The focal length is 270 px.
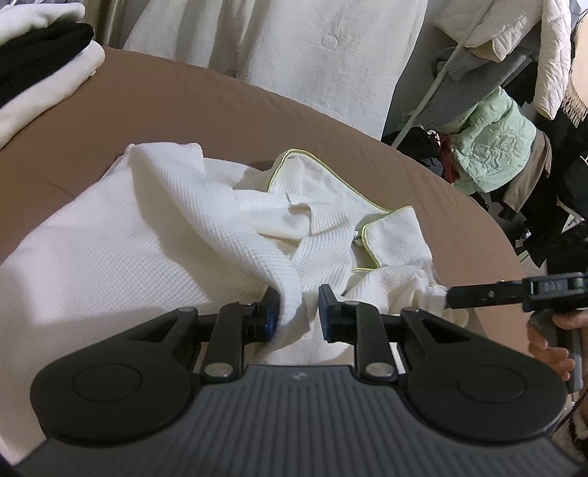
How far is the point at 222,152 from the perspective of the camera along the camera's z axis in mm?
300

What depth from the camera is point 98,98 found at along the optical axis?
0.866 ft

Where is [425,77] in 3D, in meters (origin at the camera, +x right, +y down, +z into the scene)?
(0.494, -0.609, 0.846)

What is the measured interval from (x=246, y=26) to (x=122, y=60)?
0.346m

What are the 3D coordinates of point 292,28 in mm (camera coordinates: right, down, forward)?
(-10, -535, 560)

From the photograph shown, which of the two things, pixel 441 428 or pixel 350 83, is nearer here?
pixel 441 428

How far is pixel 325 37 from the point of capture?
1.955 feet

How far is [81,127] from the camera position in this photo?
0.220 m

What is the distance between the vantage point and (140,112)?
0.281 m

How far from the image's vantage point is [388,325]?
9.4 cm

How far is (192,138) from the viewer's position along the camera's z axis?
0.292m

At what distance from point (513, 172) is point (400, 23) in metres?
0.808

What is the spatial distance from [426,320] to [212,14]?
2.652 ft

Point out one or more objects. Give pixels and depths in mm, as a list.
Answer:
- brown tabletop [184, 121]: 308 mm

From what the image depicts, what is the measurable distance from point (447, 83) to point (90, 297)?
3.596 feet

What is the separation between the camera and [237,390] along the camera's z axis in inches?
2.18

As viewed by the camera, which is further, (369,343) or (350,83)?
(350,83)

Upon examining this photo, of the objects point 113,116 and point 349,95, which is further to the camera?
point 349,95
